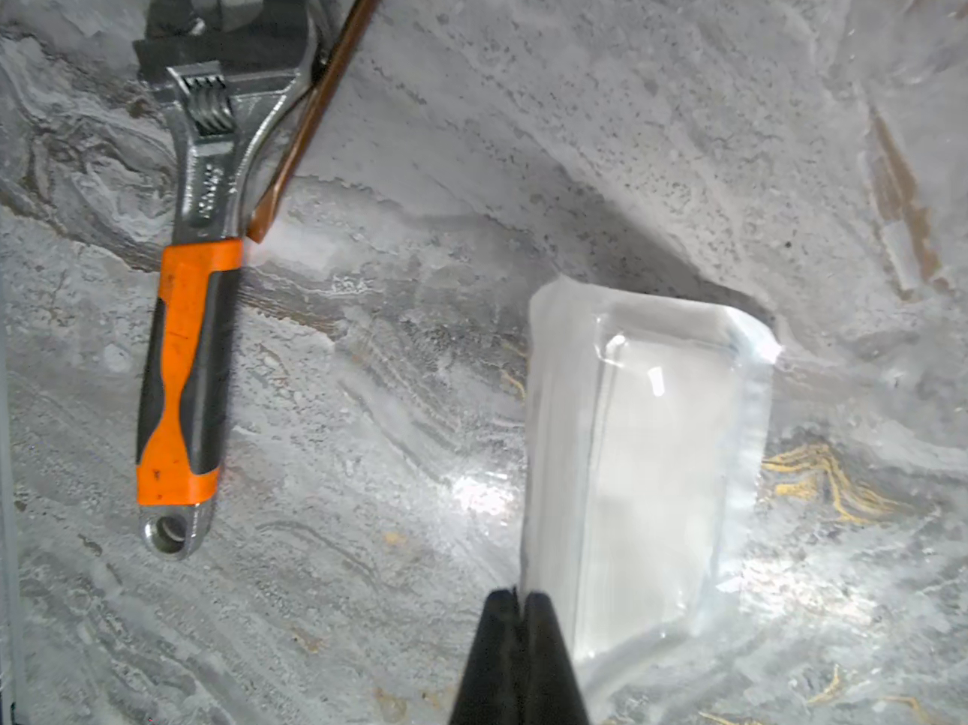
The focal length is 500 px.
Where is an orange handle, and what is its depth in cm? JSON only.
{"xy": [193, 320], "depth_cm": 16.4}
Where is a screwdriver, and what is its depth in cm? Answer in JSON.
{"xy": [349, 39], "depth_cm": 14.7}
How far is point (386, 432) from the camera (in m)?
0.178
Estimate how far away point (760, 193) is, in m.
0.145
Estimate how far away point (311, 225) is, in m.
0.165
